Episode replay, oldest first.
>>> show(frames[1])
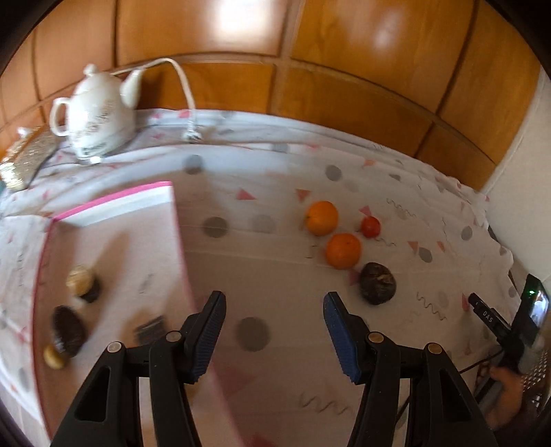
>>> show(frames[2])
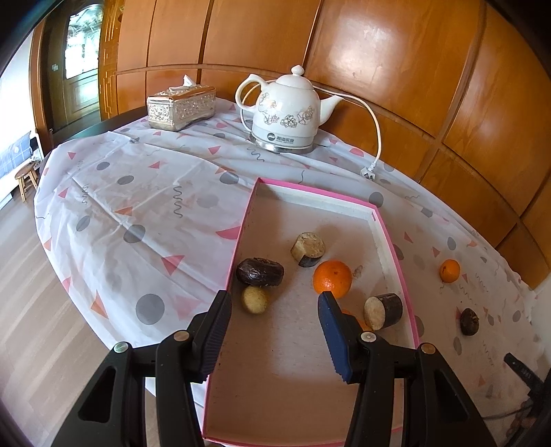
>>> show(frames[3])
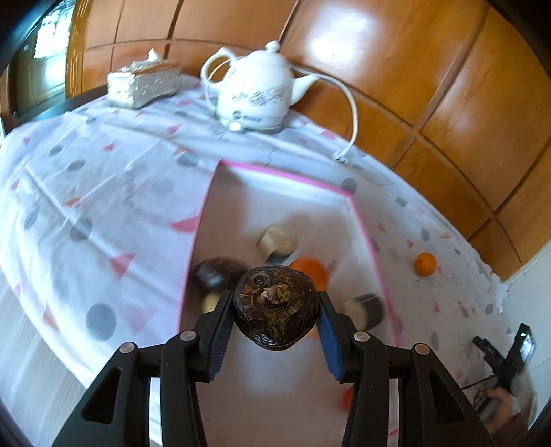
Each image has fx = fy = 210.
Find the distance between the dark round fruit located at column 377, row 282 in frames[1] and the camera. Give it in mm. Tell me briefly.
Depth: 198 mm.
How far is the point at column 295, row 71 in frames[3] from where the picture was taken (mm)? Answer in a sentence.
I'd estimate 387 mm.
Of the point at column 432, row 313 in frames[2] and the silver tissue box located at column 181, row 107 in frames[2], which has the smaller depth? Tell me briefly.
the point at column 432, row 313 in frames[2]
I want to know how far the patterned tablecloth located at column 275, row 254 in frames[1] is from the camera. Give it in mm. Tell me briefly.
222 mm from the camera.
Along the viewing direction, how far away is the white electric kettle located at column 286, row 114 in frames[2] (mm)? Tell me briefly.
About 366 mm.
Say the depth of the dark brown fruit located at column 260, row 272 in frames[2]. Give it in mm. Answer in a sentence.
It's about 176 mm away.
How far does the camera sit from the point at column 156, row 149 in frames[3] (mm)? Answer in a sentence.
The point at column 156, row 149 in frames[3] sits about 255 mm away.
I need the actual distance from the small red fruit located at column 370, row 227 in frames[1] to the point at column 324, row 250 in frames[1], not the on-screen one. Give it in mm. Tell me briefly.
Straight line: 75 mm.
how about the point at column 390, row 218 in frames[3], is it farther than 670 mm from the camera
Nope.
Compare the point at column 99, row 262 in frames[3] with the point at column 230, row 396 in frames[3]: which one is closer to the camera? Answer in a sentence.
I'd say the point at column 230, row 396 in frames[3].
